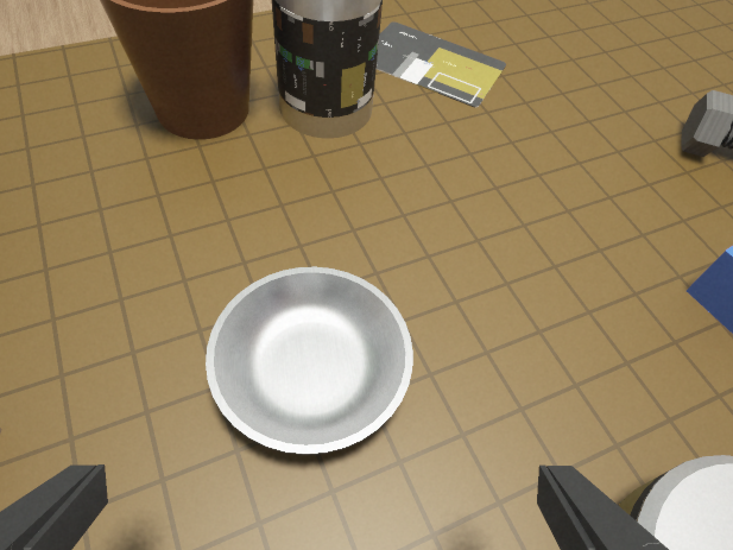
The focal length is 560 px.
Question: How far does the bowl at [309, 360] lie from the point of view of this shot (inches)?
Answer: 9.2 inches.

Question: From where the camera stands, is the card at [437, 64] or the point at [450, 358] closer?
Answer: The point at [450, 358].

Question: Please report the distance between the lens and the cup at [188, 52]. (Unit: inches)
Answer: 10.2 inches.

